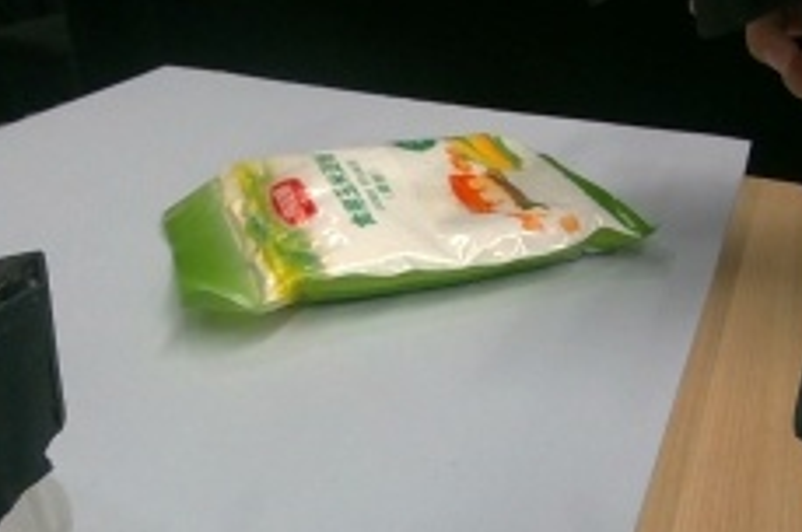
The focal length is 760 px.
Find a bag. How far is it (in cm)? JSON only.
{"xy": [404, 215], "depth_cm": 36.6}
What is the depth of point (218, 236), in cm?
37.2
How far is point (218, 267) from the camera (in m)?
0.346
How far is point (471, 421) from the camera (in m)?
0.273
